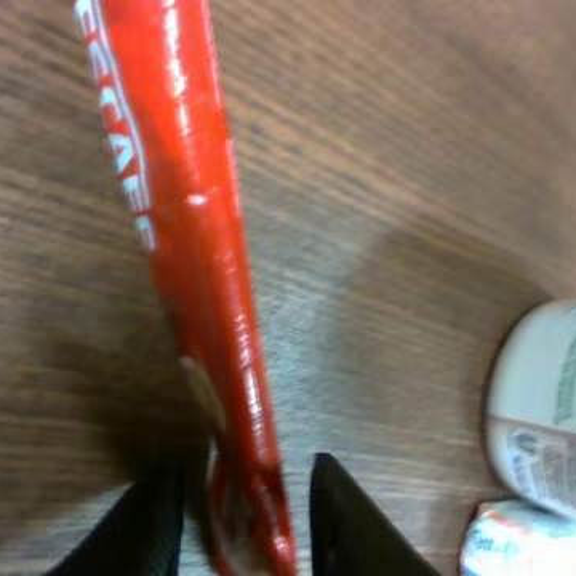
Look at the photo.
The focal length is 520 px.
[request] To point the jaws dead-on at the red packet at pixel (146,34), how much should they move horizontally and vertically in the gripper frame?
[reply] Left 1.7 cm and up 7.4 cm.
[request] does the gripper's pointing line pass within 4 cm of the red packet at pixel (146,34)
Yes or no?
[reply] No.
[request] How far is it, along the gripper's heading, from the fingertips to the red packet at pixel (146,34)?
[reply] 2.5 cm.
